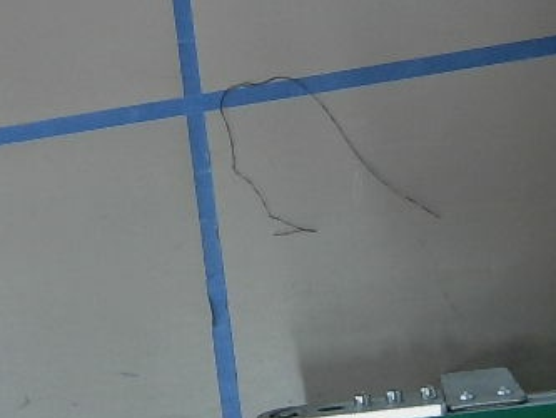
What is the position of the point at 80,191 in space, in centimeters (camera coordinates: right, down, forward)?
(-10.7, -1.0, 42.8)

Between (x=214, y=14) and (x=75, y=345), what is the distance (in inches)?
7.64

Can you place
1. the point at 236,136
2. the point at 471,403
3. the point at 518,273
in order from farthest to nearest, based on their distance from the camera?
the point at 236,136, the point at 518,273, the point at 471,403

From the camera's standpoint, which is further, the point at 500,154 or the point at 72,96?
the point at 72,96

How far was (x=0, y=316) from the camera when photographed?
17.06 inches

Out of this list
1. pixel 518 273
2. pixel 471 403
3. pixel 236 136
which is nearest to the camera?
pixel 471 403

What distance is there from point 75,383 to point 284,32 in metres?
0.220

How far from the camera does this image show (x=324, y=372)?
0.402 meters

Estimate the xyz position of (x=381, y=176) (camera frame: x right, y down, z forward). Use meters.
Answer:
(0.054, -0.017, 0.401)

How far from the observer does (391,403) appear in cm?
33.3

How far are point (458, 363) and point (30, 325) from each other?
0.230 meters

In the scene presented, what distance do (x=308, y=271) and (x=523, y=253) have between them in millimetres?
111

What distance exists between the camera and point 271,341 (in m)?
0.407

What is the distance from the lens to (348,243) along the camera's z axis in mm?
403

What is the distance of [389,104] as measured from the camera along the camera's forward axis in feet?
1.317

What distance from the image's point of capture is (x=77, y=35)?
431mm

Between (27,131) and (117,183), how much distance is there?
0.060m

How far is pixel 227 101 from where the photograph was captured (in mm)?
416

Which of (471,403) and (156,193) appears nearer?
(471,403)

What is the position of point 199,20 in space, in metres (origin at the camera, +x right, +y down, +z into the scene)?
(-0.043, -0.102, 0.420)

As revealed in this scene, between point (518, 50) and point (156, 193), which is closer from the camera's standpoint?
point (518, 50)

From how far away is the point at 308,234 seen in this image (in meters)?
0.406

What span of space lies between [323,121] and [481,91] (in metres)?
0.084
